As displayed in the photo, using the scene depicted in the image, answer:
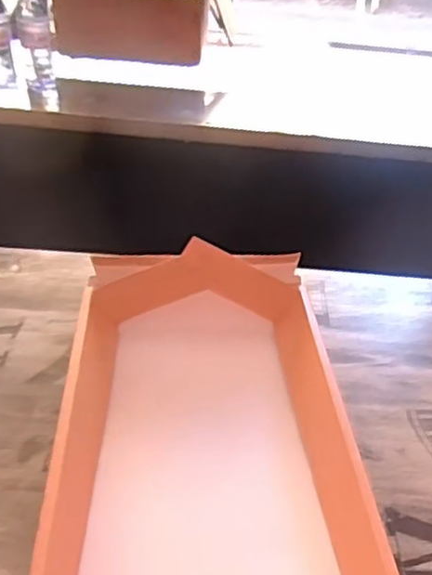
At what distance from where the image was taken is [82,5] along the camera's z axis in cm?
139.7

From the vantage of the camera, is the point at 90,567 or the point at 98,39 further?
the point at 98,39

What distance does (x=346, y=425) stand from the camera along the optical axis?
582mm

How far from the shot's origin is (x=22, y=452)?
622 millimetres

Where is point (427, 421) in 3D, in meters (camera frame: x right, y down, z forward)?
(0.238, 0.150, 0.680)

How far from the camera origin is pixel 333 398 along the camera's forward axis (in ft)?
2.018

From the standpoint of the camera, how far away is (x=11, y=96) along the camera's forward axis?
1296 mm

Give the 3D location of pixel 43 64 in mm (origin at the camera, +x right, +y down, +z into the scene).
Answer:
(-314, -400, 1241)

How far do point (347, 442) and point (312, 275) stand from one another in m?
0.406

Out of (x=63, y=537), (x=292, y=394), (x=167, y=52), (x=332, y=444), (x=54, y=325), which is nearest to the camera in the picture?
(x=63, y=537)

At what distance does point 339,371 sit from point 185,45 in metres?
0.925

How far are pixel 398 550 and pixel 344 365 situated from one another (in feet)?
0.857

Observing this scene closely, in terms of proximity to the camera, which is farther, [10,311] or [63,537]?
[10,311]

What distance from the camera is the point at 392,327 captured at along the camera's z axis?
0.831 meters

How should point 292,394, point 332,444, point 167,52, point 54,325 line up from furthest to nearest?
point 167,52 → point 54,325 → point 292,394 → point 332,444

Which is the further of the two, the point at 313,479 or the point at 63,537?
the point at 313,479

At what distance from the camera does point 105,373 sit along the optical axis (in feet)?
2.303

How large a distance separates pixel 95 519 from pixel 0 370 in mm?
247

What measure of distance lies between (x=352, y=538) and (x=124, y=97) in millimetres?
1037

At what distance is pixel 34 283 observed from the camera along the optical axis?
888 mm

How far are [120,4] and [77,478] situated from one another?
1.114m

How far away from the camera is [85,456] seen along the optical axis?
0.595 metres

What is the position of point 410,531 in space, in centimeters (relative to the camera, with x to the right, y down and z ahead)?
(18.5, 23.2, 56.3)
